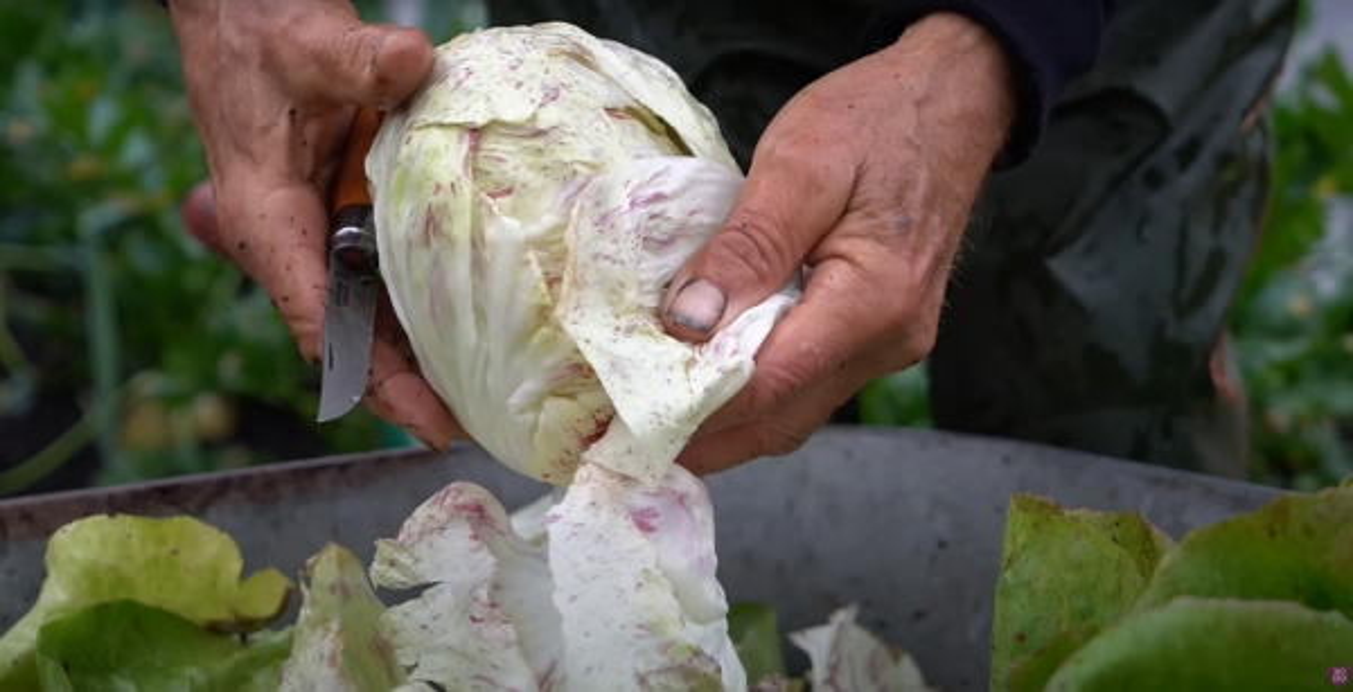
The actual distance between the knife at <350, 278> and the cabbage at <558, 249> is close to 115 millimeters.
The real-world width of the cabbage at <558, 249> is close to 137 millimeters.
The knife measures 21 millimeters across.
